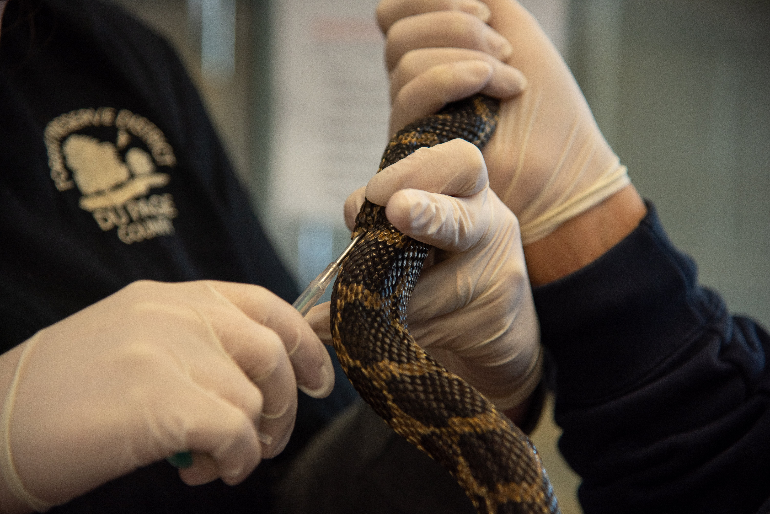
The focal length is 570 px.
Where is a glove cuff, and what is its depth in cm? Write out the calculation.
Location: (576, 204)
Edges: (521, 239), (627, 171)
Apparent size = sqrt((627 - 521)^2 + (239 - 171)^2) = 126 px
Actual size: about 6.4 cm
Depth = focal length * actual size / apparent size = 570 * 6.4 / 126 = 29.0 cm
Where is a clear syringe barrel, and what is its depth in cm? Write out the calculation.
Location: (316, 289)
Edges: (298, 310), (337, 264)
Apparent size = sqrt((337 - 298)^2 + (310 - 264)^2) = 60 px
Actual size: about 2.3 cm
Depth = focal length * actual size / apparent size = 570 * 2.3 / 60 = 21.9 cm
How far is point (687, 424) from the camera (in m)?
0.25
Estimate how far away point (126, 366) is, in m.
0.17
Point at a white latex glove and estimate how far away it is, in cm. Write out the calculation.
Location: (463, 271)
Edges: (416, 151), (513, 405)
Apparent size = sqrt((513 - 416)^2 + (405 - 151)^2) = 272 px
Actual size: about 11.1 cm
Depth = focal length * actual size / apparent size = 570 * 11.1 / 272 = 23.3 cm
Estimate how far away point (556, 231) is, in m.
0.29
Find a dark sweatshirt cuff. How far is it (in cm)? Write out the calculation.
Location: (622, 315)
Edges: (557, 378), (685, 255)
Apparent size = sqrt((685 - 557)^2 + (378 - 255)^2) = 178 px
Actual size: about 8.2 cm
Depth = focal length * actual size / apparent size = 570 * 8.2 / 178 = 26.3 cm
